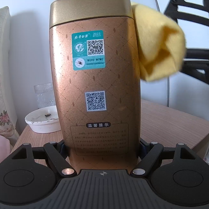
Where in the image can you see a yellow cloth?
[157,46]

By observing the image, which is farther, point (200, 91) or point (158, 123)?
point (200, 91)

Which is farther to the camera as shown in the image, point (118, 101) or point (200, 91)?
point (200, 91)

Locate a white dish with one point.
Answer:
[43, 120]

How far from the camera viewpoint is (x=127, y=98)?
89mm

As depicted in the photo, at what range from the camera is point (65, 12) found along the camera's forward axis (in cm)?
7.2

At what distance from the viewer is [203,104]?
1.571ft

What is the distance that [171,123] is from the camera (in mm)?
232

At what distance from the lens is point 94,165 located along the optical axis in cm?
10.1

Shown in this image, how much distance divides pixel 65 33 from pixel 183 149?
0.126m

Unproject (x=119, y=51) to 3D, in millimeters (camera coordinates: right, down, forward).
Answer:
(10, -38, 81)

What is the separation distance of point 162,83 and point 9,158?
0.649 metres

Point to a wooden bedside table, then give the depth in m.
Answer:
(176, 125), 0.219 m

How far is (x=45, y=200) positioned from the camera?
0.035m

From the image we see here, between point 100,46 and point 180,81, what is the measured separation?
0.692 metres

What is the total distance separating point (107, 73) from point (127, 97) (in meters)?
0.023

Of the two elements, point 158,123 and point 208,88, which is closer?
point 158,123

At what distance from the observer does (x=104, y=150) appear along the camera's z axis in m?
0.099

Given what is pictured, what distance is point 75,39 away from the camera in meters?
0.079

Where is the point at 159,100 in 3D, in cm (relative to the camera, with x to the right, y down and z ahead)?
(28.3, -2.3, 58.9)

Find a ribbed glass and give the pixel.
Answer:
(45, 95)
